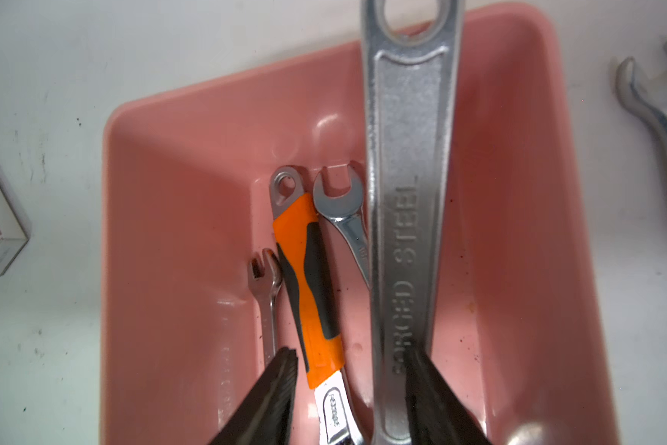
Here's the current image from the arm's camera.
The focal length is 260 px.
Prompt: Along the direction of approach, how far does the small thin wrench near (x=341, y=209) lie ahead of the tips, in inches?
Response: 3.1 in from the fingertips.

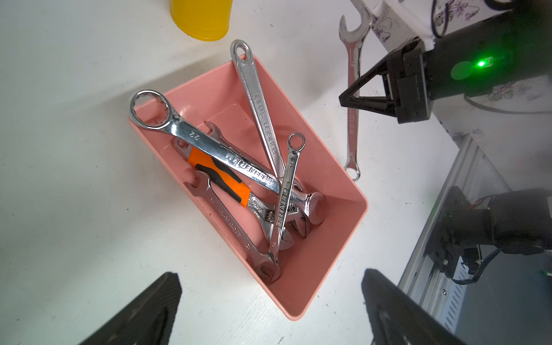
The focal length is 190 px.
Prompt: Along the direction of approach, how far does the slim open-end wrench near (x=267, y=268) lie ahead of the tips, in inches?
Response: 4.2 in from the fingertips.

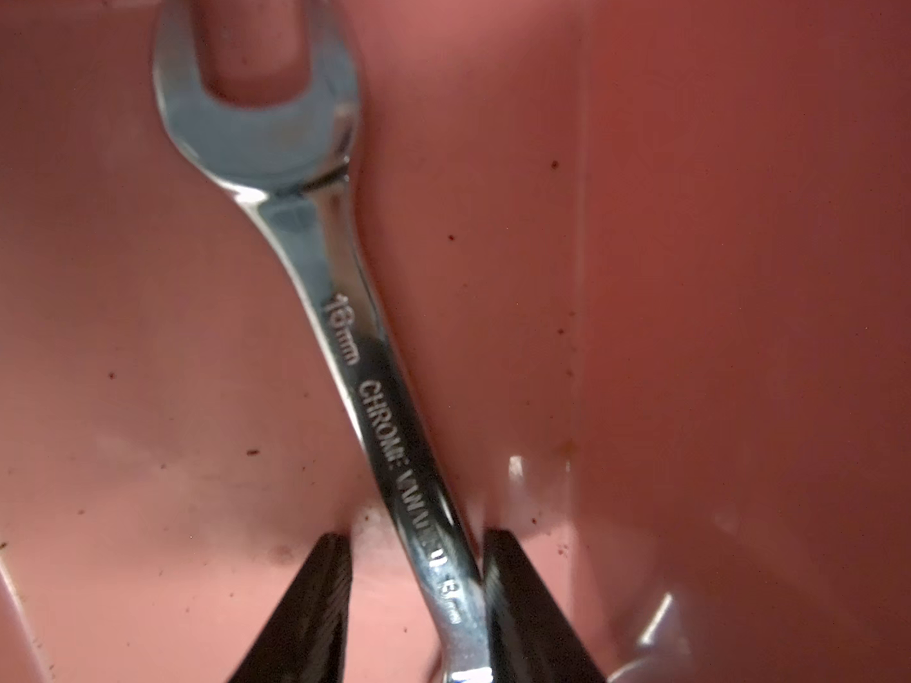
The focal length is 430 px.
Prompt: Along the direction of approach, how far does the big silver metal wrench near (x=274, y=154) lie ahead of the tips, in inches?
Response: 0.4 in from the fingertips.

